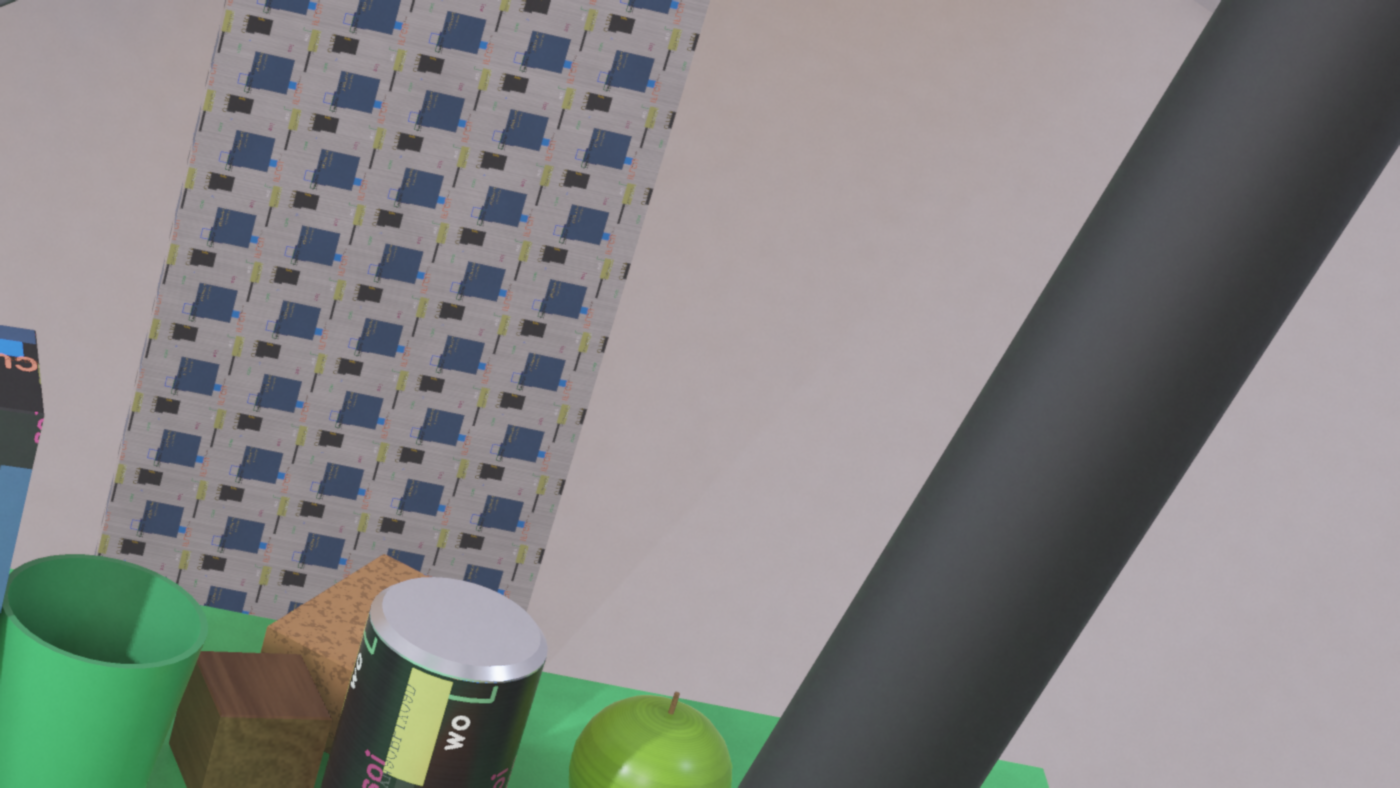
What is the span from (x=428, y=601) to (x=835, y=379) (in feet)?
8.407

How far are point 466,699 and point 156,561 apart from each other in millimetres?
1665

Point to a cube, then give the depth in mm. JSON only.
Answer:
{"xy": [250, 722], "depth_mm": 1440}

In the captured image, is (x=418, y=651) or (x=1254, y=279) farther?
(x=418, y=651)

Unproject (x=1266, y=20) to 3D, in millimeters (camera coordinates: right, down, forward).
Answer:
(156, -103, 973)

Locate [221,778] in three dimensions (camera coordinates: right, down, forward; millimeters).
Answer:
(-196, 158, 1449)

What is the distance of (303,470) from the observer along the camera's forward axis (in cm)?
299.8

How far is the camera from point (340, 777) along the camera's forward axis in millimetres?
1438

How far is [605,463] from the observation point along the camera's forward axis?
11.941 ft

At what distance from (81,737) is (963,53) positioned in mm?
3853

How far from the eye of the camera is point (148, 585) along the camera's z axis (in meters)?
1.408

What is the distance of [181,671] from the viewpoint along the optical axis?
53.61 inches

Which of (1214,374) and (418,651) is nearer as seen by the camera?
(1214,374)

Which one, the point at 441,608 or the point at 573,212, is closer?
the point at 441,608

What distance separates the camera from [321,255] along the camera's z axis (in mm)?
2908

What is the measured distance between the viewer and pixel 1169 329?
39.53 inches

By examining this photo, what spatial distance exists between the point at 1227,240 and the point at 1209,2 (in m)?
4.720

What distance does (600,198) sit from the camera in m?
2.907
